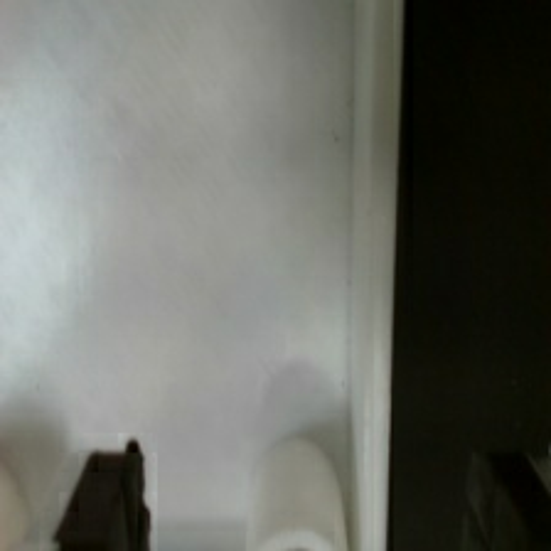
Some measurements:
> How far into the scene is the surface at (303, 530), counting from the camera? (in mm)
~111 mm
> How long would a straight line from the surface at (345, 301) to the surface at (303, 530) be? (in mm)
~41 mm
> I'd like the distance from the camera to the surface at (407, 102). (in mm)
~113 mm
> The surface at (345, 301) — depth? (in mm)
~125 mm
